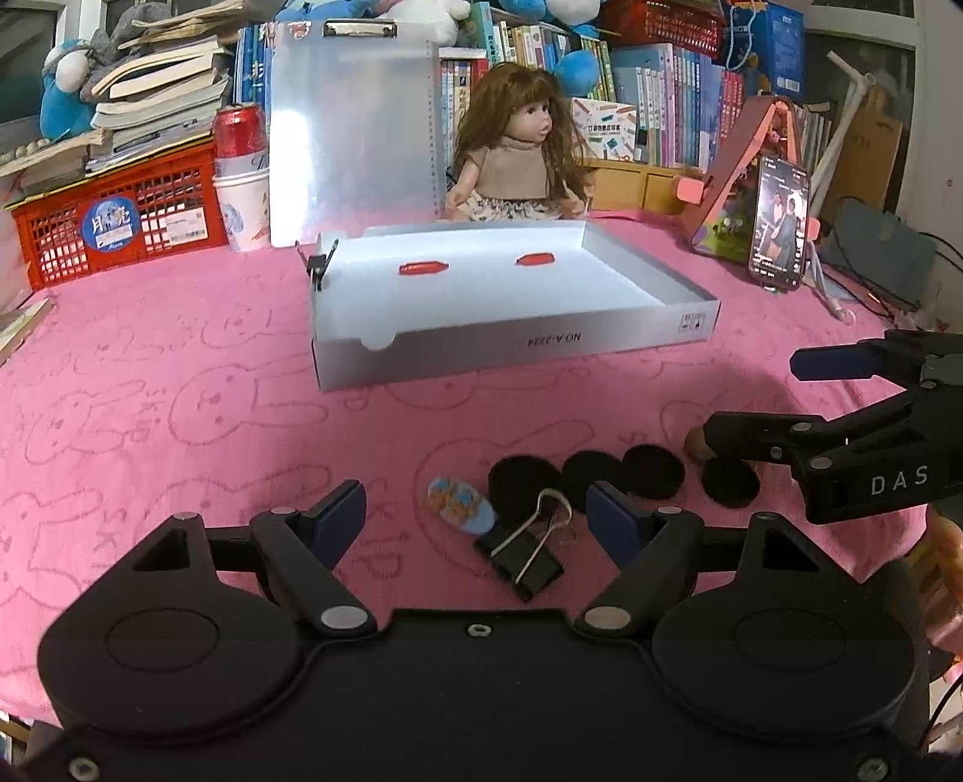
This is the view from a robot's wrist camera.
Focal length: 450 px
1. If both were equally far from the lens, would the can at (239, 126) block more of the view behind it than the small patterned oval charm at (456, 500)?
yes
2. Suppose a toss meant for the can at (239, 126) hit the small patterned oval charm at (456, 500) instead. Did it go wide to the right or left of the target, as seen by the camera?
right
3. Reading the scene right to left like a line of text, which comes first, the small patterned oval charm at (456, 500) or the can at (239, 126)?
the small patterned oval charm
